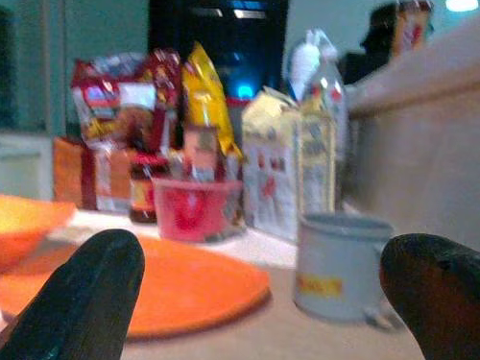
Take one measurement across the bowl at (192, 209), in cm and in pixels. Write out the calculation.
True size ≈ 12.1 cm
Opposite edges: (156, 209), (239, 209)
Size in pixels = 239 - 156 = 83 px
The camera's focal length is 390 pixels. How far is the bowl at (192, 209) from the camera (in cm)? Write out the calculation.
Depth = focal length × true size / size in pixels = 390 × 12.1 / 83 = 56.9 cm
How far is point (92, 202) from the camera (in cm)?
70.6
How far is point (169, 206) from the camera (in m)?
0.543
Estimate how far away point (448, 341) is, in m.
0.077
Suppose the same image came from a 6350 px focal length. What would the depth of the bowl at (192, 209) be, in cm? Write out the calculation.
Depth = focal length × true size / size in pixels = 6350 × 12.1 / 83 = 925.7 cm
